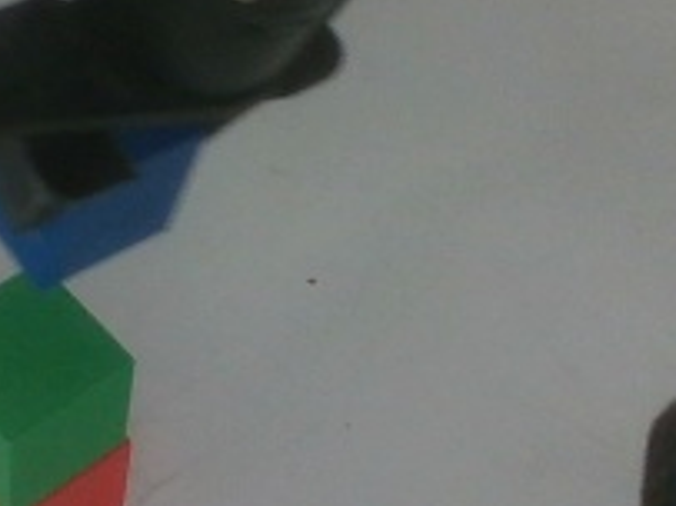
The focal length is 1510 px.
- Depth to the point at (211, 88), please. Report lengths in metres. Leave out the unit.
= 0.35
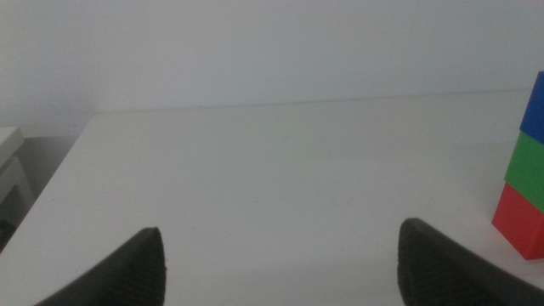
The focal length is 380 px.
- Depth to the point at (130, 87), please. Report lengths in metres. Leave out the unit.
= 0.62
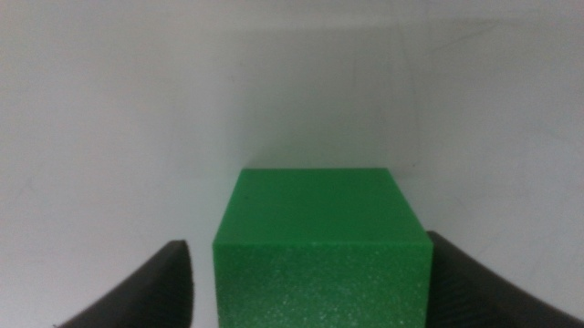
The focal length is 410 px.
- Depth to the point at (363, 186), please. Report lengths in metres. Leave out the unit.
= 0.13
